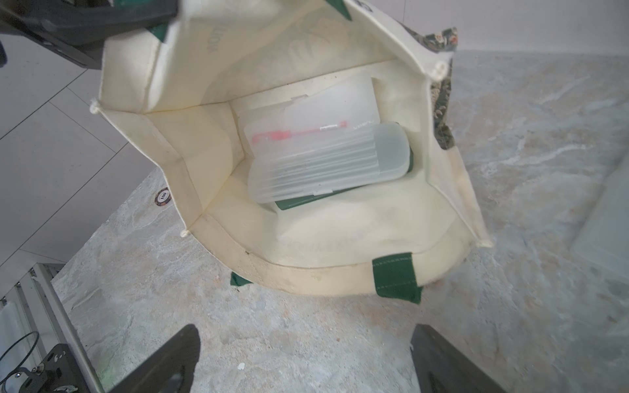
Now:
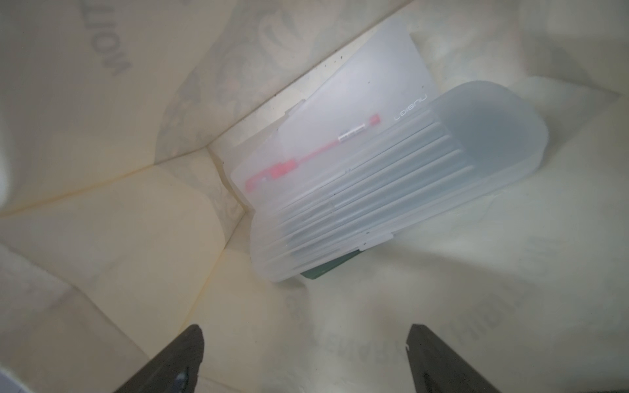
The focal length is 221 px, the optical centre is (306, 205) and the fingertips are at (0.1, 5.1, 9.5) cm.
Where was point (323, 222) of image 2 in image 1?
[297, 174]
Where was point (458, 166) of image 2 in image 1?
[372, 163]
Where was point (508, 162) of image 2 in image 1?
[393, 168]
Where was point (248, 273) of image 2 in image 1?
[244, 193]
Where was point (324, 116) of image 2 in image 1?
[314, 111]
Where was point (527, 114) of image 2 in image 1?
[407, 149]
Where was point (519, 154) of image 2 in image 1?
[398, 166]
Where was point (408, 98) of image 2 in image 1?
[364, 118]
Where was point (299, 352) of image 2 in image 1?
[267, 240]
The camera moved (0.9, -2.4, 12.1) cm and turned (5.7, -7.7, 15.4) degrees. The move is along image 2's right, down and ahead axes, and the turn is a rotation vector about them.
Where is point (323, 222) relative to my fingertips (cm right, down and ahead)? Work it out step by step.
Same point in image 1: (297, 174)
Lens distortion: small, but non-square pixels can throw off triangulation
Depth by eye ≈ 17.8 cm
Right of the camera = (x - centre x) * depth / focal length = (323 - 306) * 17.8 / 221 = 1.4 cm
Down from the camera = (y - centre y) * depth / focal length = (222 - 205) * 17.8 / 221 = 1.4 cm
Offset = (right, down, depth) - fingertips = (1.4, 1.4, 17.8) - (0.1, 5.1, 9.5) = (1.3, -3.7, 8.3) cm
Would closing now pinch that exact spot? no
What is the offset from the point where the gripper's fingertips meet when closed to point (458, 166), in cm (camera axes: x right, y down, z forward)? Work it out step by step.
Same point in image 1: (372, 163)
Lens distortion: small
With the camera's turn undone = (372, 163) rotated by (-5.7, 7.7, -15.4) degrees = (393, 163)
Shift in x = 393 - 458 = -65 px
Pixels from centre = 393 - 306 = 87 px
Depth = (focal length * move right - pixels from centre * move ahead) / shift = (221 * 0.9 - 87 * 12.1) / (-65) = (198.9 - 1052.7) / (-65) = -853.8 / (-65) = 13.1 cm
Right of the camera ≈ 9.1 cm
Down from the camera ≈ -2.1 cm
Offset = (right, down, depth) - fingertips = (9.1, -2.1, 13.1) - (0.1, 5.1, 9.5) = (9.0, -7.2, 3.6) cm
Would closing now pinch that exact spot? no
